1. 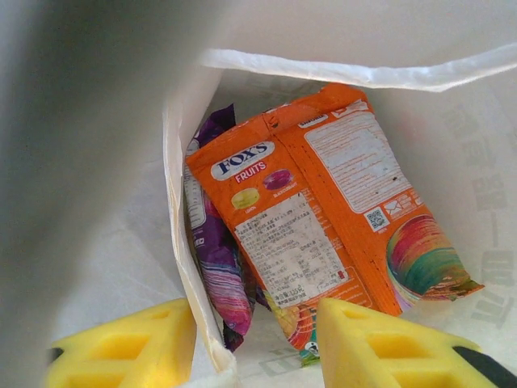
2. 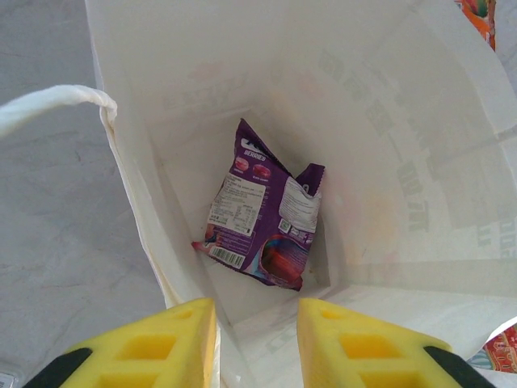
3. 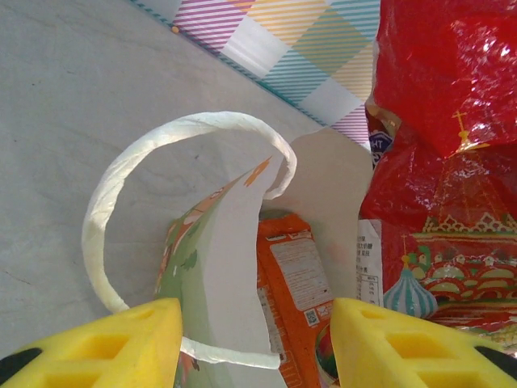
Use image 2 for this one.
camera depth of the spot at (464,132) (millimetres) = 155
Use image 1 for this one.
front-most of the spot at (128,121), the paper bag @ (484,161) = paper bag @ (484,161)
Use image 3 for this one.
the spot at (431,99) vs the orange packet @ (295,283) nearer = spot at (431,99)
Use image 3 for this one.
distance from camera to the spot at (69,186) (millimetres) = 342
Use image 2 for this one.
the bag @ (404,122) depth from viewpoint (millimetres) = 186
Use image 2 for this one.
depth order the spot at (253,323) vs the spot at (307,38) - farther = spot at (253,323)
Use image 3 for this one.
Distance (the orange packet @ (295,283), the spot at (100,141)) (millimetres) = 280
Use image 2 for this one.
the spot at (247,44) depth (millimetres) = 219
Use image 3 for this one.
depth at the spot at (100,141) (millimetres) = 377
